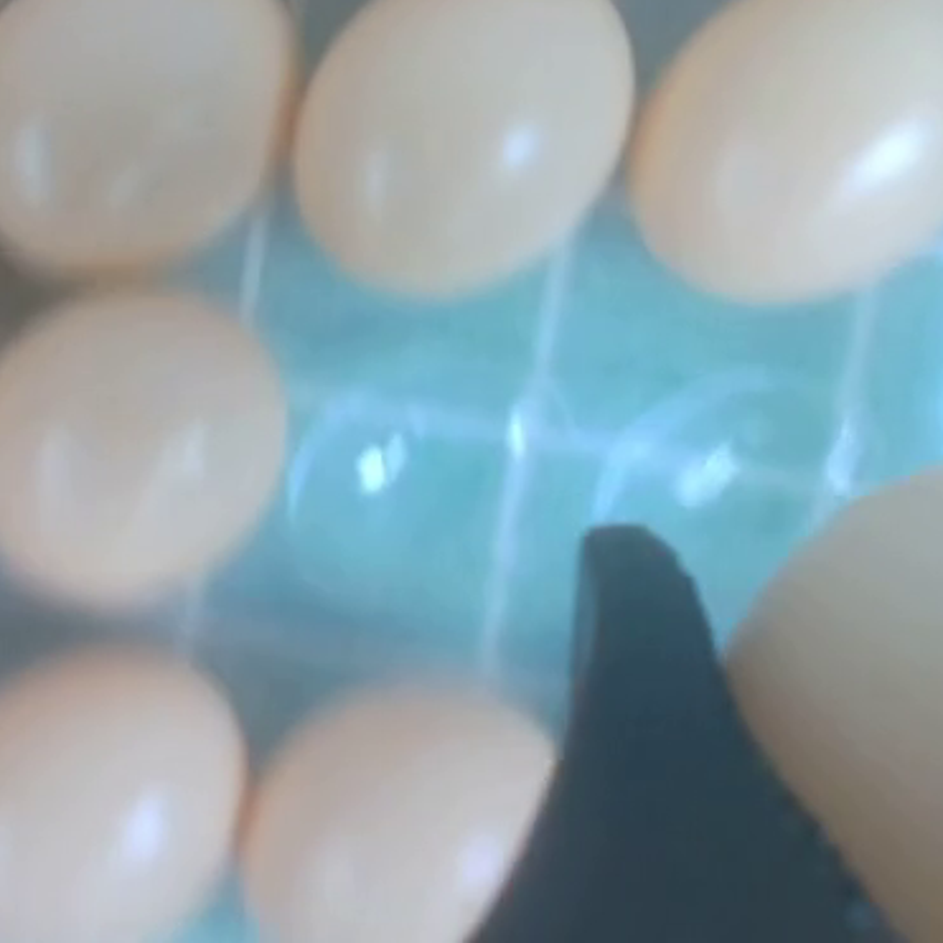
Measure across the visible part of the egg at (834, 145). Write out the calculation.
Actual span ~ 4.3 cm
Edge pixels: (700, 30), (939, 235)
Span in the image = sqrt((939 - 700)**2 + (235 - 30)**2) = 315 px
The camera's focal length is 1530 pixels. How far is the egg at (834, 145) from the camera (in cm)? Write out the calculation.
Depth = focal length * actual span / span in the image = 1530 * 4.3 / 315 = 20.9 cm
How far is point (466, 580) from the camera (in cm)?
25.1
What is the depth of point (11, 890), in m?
0.213
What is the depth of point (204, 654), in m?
0.255
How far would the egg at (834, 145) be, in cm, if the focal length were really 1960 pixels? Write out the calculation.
Depth = focal length * actual span / span in the image = 1960 * 4.3 / 315 = 26.8 cm
